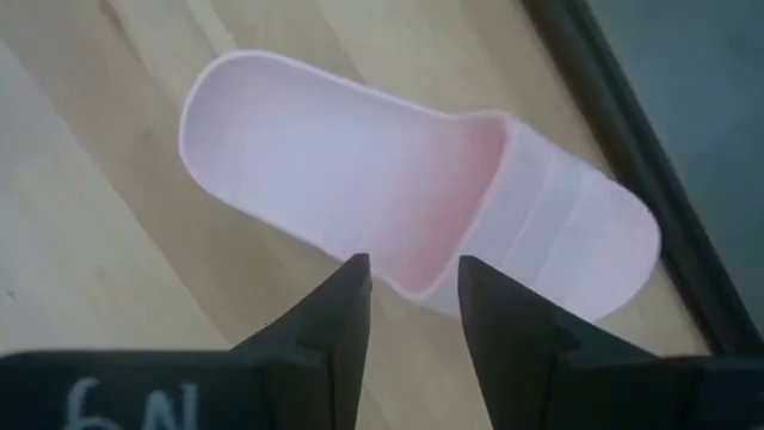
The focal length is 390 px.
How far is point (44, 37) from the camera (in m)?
0.19
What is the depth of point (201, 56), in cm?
19.9
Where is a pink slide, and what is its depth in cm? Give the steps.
Pixel: (386, 178)
Opposite edges: (180, 137), (655, 258)
Apparent size = √((655 − 180)² + (258 − 137)²) = 490 px
True size ≈ 24.5 cm
Distance = focal length × true size / apparent size = 390 × 24.5 / 490 = 19.5 cm
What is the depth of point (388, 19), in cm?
20.8
